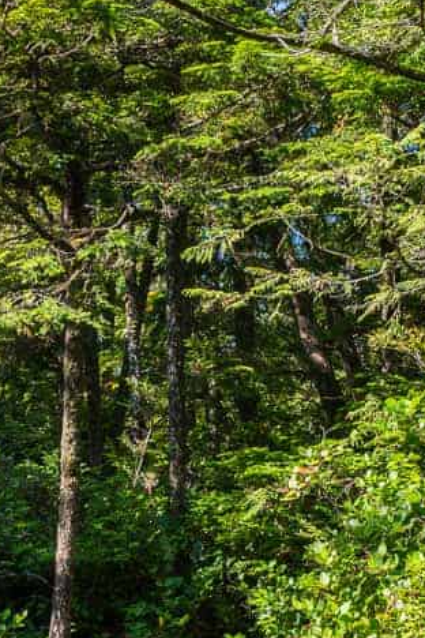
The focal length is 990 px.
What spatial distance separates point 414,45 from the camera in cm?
746

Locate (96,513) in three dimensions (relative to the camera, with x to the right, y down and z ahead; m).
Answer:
(-1.02, 1.70, 8.51)

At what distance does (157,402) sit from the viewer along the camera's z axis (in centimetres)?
1201

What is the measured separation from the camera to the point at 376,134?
746 cm

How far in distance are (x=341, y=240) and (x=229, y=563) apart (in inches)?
163

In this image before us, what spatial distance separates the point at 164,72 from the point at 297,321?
3002 mm

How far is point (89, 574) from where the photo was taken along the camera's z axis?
794 centimetres

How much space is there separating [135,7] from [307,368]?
4.53 m

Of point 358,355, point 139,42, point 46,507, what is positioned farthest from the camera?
point 358,355

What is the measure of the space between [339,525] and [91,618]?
2.36 meters

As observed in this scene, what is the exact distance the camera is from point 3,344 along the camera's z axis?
11288 millimetres

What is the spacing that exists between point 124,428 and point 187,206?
5709 millimetres

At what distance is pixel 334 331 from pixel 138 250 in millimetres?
3675

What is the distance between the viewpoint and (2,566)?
764 centimetres

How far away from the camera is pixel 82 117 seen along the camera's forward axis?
6.71 metres

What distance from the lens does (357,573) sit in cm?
501

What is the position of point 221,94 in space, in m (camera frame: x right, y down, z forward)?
(0.07, -1.65, 7.66)

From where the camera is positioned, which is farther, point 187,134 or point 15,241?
point 187,134

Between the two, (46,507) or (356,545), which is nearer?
(356,545)

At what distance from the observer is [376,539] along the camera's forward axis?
213 inches

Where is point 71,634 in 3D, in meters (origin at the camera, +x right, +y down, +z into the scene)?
(-1.05, 2.34, 7.14)

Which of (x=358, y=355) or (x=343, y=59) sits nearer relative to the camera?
(x=343, y=59)

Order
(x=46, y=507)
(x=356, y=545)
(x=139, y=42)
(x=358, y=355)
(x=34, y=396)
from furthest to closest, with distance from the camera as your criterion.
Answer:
(x=34, y=396)
(x=358, y=355)
(x=46, y=507)
(x=139, y=42)
(x=356, y=545)
